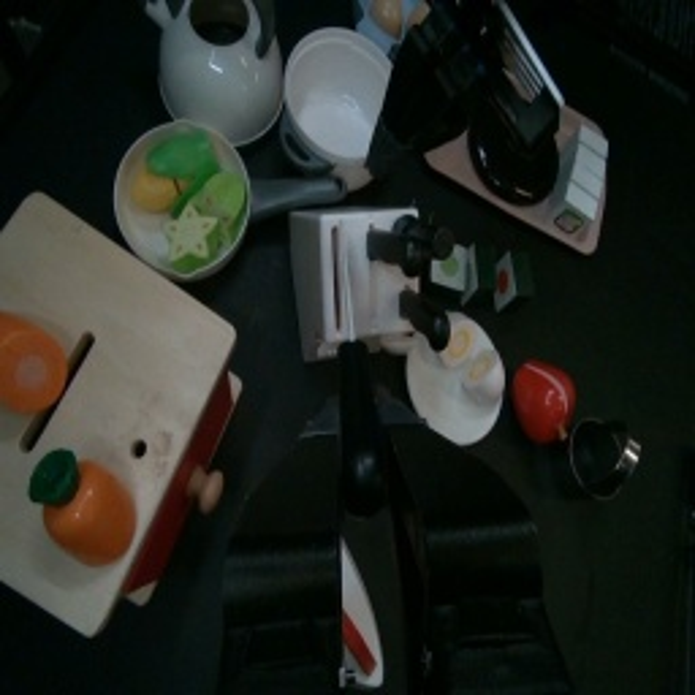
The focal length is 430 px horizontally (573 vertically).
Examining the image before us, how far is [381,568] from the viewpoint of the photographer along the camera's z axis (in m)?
0.351

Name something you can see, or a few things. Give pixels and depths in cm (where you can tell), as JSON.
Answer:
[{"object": "vegetable bowl", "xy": [177, 191], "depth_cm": 36.2}, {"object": "cleaver", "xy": [359, 419]}, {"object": "egg plate", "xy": [460, 381], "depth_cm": 38.3}, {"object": "knife holder", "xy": [109, 367], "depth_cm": 24.3}, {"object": "pink tray", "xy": [582, 240], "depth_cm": 46.0}, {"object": "teapot", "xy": [218, 55], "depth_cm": 36.6}]

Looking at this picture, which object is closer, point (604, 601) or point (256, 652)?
point (256, 652)

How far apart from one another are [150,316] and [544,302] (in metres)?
0.372

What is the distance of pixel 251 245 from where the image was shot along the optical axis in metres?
0.394

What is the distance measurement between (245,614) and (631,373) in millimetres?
484

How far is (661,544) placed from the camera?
40.3cm

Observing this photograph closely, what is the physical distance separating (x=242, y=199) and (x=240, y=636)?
336 millimetres

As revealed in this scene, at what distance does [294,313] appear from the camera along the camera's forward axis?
1.268 ft

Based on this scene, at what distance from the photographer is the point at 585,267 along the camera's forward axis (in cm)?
46.0

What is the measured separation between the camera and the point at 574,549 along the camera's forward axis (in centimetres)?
38.6

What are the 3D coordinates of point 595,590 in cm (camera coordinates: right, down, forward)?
(22.3, 16.3, 38.1)

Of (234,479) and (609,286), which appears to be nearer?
(234,479)

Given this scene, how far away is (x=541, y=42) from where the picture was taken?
52.6 cm

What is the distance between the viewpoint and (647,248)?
0.483 metres

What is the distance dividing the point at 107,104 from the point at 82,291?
221 millimetres

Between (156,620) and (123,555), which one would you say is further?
(156,620)

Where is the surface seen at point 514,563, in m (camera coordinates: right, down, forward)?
(0.029, 0.028, 0.073)
